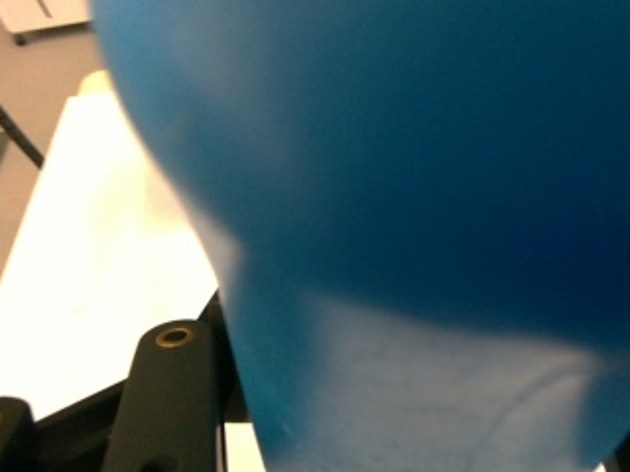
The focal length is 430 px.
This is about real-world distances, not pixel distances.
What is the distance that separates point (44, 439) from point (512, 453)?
0.246 ft

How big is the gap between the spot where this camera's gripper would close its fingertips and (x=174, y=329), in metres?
0.054

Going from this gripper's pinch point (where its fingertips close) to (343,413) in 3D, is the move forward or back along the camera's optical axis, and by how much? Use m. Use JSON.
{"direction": "back", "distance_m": 0.041}

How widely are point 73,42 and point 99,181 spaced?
1908 mm

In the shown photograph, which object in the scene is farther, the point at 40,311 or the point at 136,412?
the point at 40,311

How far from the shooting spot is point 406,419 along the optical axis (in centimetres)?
6.7

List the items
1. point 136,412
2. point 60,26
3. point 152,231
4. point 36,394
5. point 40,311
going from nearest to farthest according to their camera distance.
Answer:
point 136,412
point 36,394
point 40,311
point 152,231
point 60,26

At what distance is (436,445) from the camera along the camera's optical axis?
70mm

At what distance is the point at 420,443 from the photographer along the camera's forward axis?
0.230 ft

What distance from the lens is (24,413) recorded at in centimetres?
6.6

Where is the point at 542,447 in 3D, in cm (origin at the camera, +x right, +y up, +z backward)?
(3.7, -3.5, -6.7)

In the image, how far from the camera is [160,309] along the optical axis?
12.01 inches

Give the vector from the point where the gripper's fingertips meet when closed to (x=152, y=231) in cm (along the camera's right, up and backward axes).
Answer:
(-14.7, 1.0, -24.2)

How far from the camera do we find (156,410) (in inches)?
2.46

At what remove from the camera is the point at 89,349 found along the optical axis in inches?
11.45

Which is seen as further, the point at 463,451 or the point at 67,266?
the point at 67,266

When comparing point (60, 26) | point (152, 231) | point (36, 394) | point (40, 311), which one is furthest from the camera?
point (60, 26)

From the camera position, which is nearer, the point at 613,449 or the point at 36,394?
the point at 613,449

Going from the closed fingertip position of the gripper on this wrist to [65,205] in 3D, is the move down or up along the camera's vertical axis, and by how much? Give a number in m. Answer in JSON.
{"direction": "up", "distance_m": 0.033}

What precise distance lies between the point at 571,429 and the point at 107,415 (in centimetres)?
7.5

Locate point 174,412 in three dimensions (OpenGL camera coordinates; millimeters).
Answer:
(-20, -25, -62)

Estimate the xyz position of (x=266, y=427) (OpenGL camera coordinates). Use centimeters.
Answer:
(-0.9, -3.7, -8.3)

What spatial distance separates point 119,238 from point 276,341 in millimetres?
321

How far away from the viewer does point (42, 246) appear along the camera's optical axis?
0.353 metres

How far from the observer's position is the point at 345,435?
2.90 inches

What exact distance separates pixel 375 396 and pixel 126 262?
309mm

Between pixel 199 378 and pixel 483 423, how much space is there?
1.77 inches
